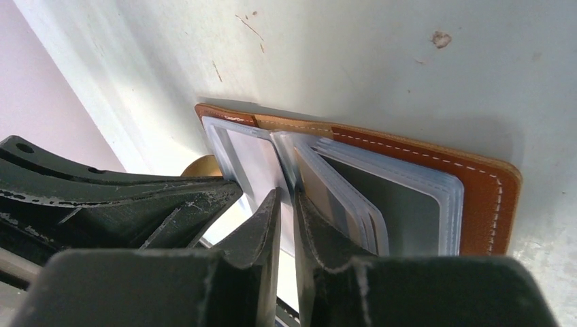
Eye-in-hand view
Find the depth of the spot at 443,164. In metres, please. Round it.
Roughly 0.08 metres from the viewpoint.
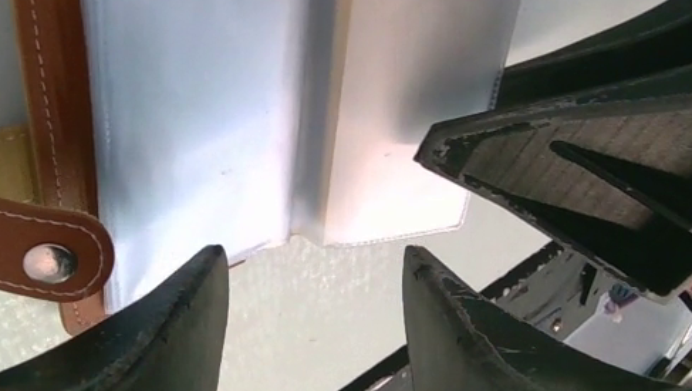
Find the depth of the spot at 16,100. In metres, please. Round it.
Roughly 0.13 metres from the viewpoint.
